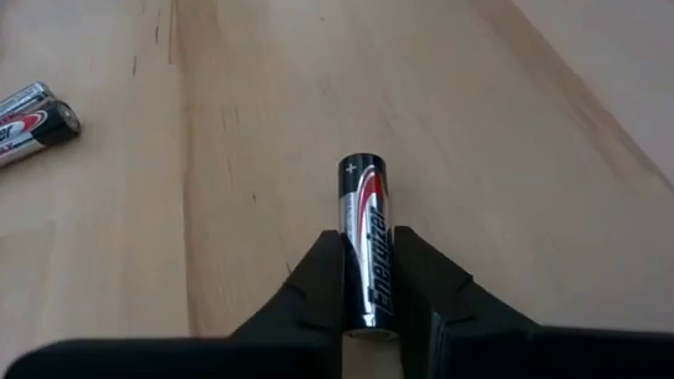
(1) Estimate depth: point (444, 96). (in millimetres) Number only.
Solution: 140
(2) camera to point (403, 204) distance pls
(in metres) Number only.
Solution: 0.121
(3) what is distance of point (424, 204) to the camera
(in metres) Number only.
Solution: 0.120
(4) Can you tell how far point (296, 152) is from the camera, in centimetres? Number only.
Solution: 13.6
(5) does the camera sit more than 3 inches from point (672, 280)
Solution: Yep.
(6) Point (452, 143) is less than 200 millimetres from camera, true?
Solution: Yep.
